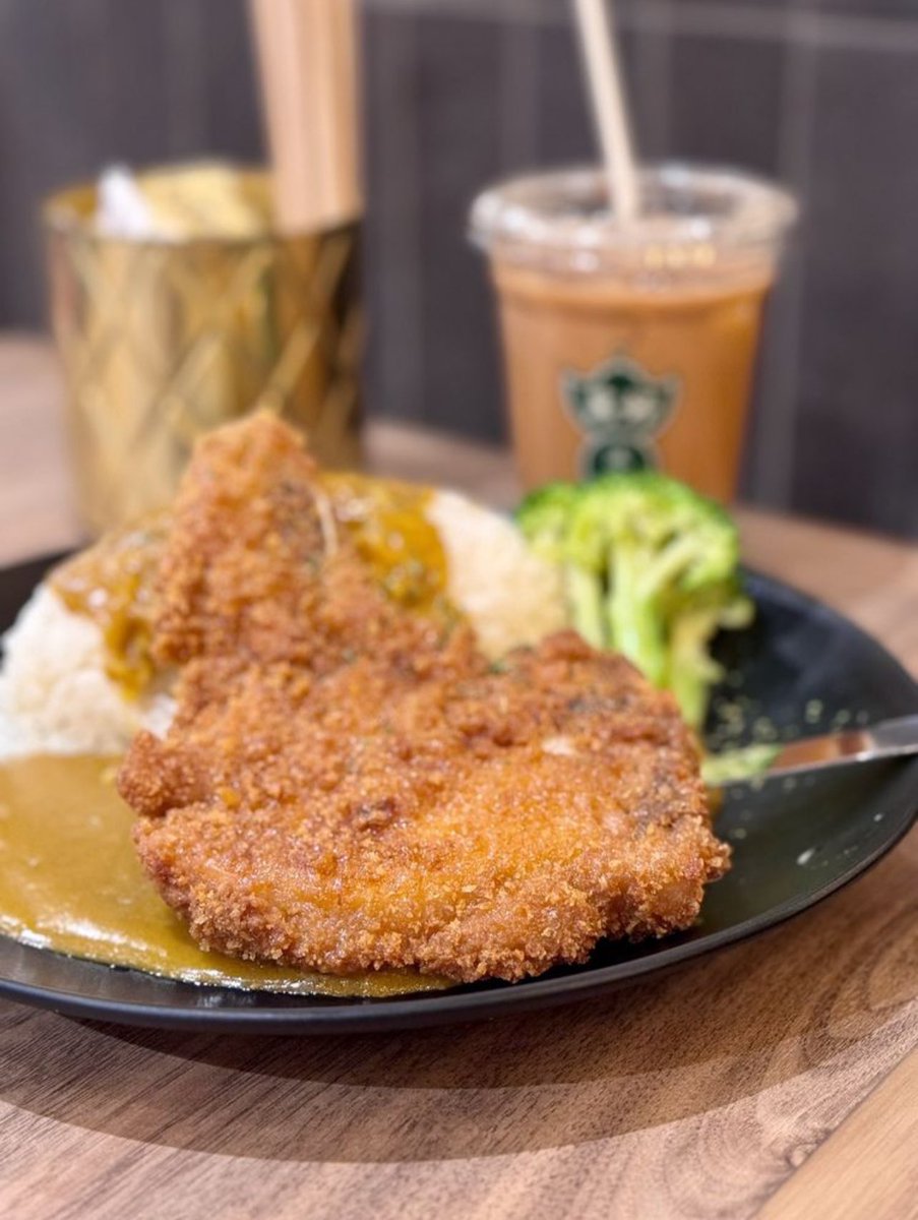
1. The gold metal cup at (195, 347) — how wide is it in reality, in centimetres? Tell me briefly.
The gold metal cup at (195, 347) measures 8.9 cm across.
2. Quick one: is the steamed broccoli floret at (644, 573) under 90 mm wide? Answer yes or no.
yes
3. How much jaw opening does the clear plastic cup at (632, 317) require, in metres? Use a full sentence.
The estimated width of the clear plastic cup at (632, 317) is 0.088 m.
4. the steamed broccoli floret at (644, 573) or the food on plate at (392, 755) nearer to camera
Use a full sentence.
Depth-wise, of the steamed broccoli floret at (644, 573) and the food on plate at (392, 755), the nearer is the food on plate.
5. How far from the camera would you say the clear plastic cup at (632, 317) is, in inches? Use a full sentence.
The distance between the lens and the clear plastic cup at (632, 317) is 25.2 in.
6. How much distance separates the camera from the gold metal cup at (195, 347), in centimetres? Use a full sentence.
The gold metal cup at (195, 347) has a depth from the camera of 66.2 cm.
